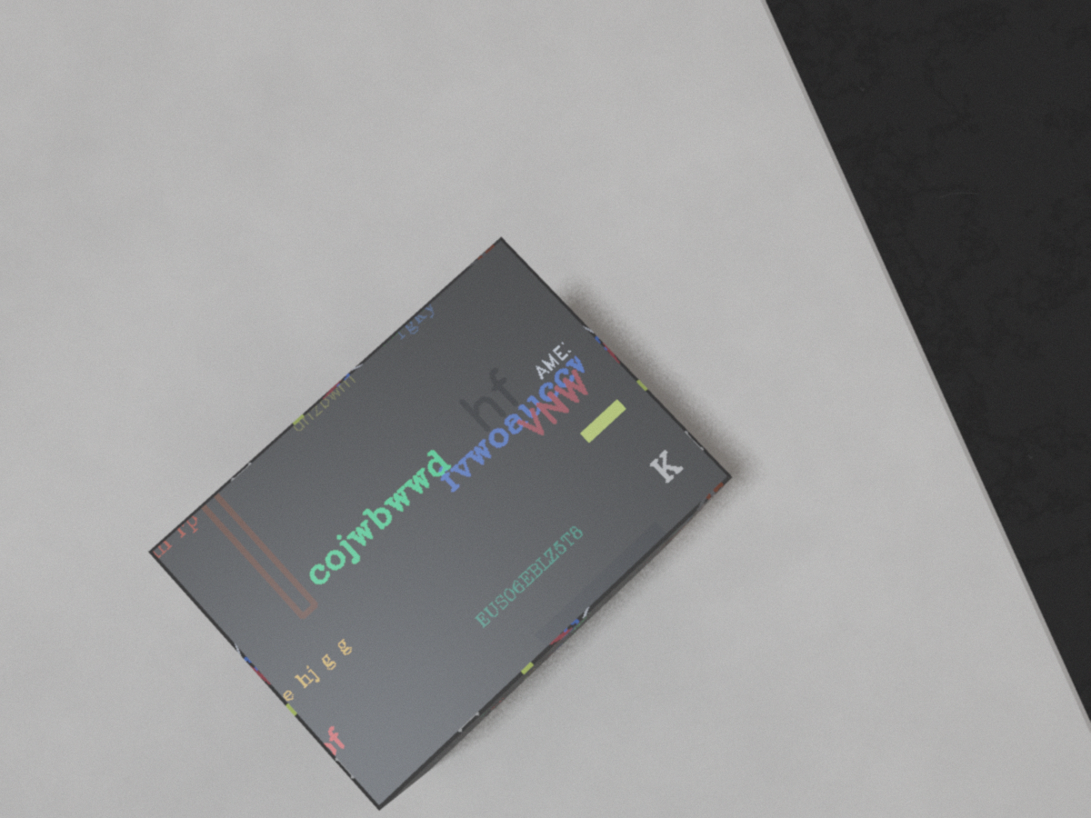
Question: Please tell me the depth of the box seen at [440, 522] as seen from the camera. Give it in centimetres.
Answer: I'd say 30.2 centimeters.

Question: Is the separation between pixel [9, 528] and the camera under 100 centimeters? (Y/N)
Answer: Y.

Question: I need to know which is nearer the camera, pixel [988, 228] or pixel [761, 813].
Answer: The closer one is pixel [761, 813].

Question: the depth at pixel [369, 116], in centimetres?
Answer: I'd estimate 47.9 centimeters.

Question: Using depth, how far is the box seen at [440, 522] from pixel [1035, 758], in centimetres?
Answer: I get 23.0 centimeters.

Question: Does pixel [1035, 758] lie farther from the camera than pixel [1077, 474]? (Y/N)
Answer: N.

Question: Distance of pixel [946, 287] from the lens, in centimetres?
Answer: 120.7 centimeters.

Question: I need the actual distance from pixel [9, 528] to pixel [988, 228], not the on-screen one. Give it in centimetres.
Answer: About 92.7 centimeters, straight-line.

